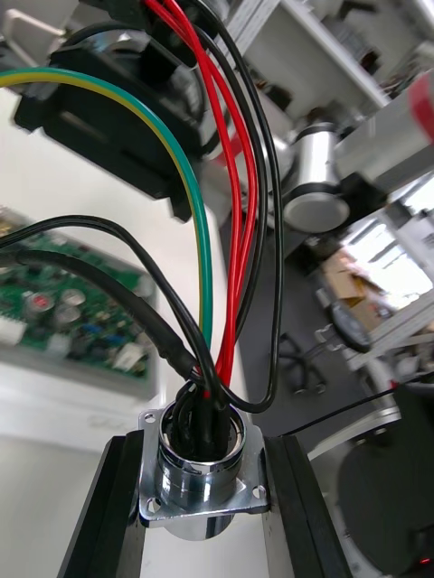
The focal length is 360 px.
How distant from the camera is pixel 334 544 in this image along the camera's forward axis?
7.6 cm

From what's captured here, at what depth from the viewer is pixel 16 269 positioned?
12.14 inches

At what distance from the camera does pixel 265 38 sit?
2.698 meters

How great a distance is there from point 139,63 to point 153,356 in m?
0.245

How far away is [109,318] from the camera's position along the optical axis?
0.338 m

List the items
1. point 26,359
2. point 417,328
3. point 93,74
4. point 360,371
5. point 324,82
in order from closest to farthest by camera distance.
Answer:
point 93,74 → point 26,359 → point 417,328 → point 360,371 → point 324,82

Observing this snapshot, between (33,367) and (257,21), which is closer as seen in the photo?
(33,367)

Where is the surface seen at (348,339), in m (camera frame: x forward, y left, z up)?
(1.341, -0.510, -0.196)

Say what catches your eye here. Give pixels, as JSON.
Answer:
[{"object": "flanged socket", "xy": [199, 461]}]

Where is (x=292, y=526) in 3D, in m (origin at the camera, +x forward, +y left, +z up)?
(0.079, -0.018, -0.054)

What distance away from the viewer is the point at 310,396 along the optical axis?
1.805 metres

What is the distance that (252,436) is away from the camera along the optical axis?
0.359 ft

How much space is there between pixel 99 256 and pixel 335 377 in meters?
1.978

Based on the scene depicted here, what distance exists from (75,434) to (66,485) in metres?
0.041

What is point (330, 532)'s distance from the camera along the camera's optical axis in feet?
0.257

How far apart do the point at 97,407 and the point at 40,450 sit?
0.197ft

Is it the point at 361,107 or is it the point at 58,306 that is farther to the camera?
the point at 361,107

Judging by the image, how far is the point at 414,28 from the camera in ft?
8.752
